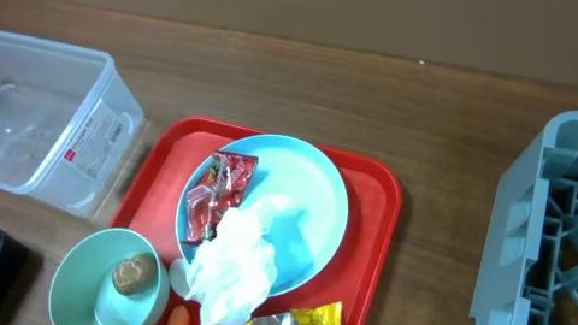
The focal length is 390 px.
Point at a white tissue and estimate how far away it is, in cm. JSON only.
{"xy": [231, 270], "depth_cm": 36.0}
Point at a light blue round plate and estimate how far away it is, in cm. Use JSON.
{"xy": [296, 173], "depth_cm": 43.6}
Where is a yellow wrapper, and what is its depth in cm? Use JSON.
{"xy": [317, 320], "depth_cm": 32.4}
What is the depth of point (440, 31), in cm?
43.5
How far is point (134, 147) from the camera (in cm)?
50.4
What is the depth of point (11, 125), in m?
0.56
